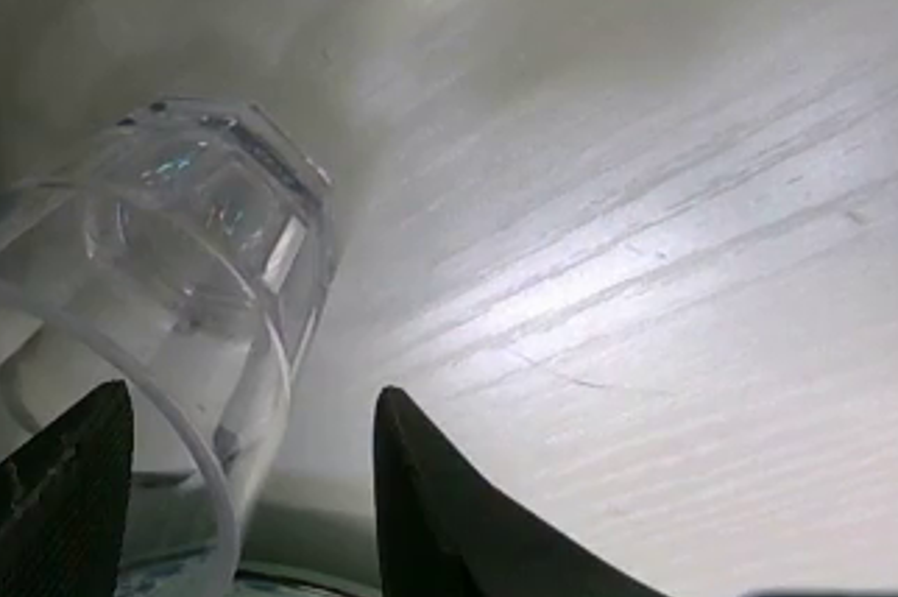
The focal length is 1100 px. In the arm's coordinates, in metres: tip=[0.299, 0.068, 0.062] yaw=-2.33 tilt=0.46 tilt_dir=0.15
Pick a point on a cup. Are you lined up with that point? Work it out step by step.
Cup: pixel (165, 263)
Where the gripper would land: (365, 229)
Gap right in the image ≈ -0.018 m
Gap up in the image ≈ 0.010 m (as if seen from straight overhead; perspective puts the point's pixel below the landing spot)
Image right, in the arm's axes = (cos(yaw), sin(yaw)) = (cos(-2.33), sin(-2.33)) = (-0.688, -0.725)
Image up, in the arm's axes = (-sin(yaw), cos(yaw)) = (0.725, -0.688)
Move = gap right * image right + gap up * image up = -0.018 * (-0.688, -0.725) + 0.010 * (0.725, -0.688) = (0.020, 0.006) m
Target = tip + move = (0.299, 0.068) + (0.020, 0.006) = (0.319, 0.074) m
Length of the move = sqrt(0.020^2 + 0.006^2) = 0.021 m
Lined up (within 0.02 m)? 0.021 >= 0.02, so no
